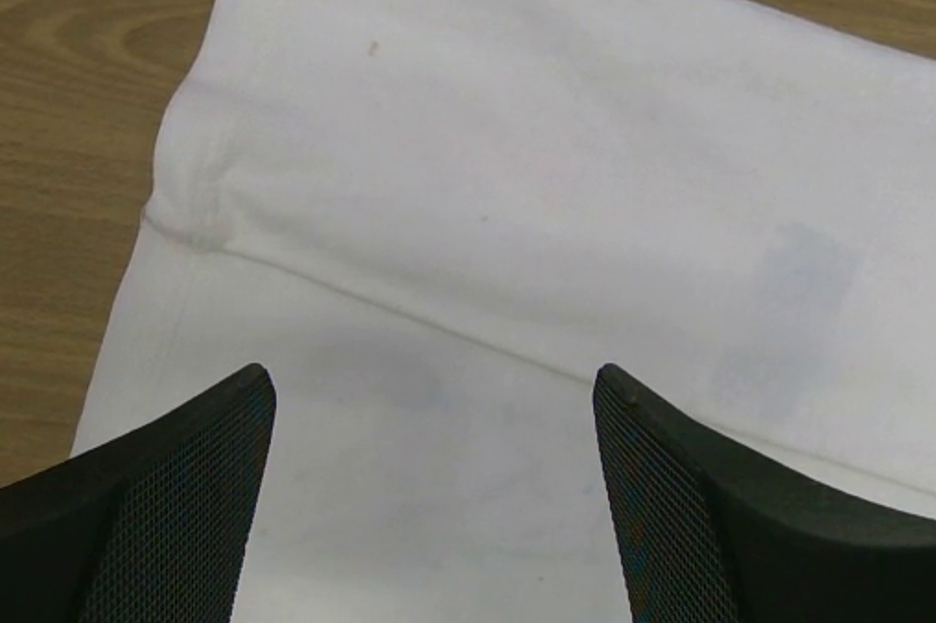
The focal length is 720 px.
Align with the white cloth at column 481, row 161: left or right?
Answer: right
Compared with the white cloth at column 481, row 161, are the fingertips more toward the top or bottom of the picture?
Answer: bottom
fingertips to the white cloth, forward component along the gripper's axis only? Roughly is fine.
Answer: 9 centimeters
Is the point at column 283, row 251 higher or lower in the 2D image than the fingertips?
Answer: higher
